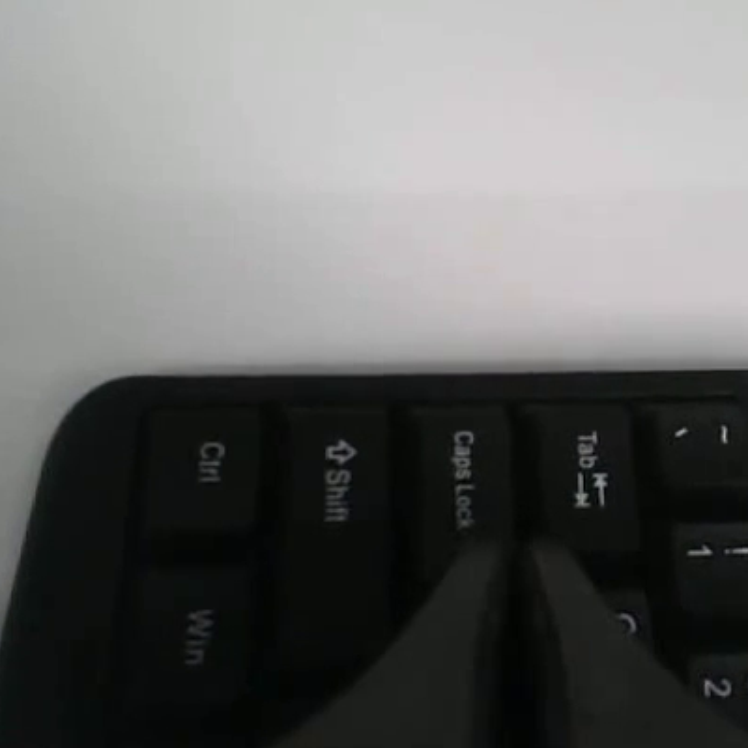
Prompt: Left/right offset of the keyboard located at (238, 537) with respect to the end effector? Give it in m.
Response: left 0.039

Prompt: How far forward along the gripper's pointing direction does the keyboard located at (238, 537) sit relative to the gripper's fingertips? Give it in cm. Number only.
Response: 1.7

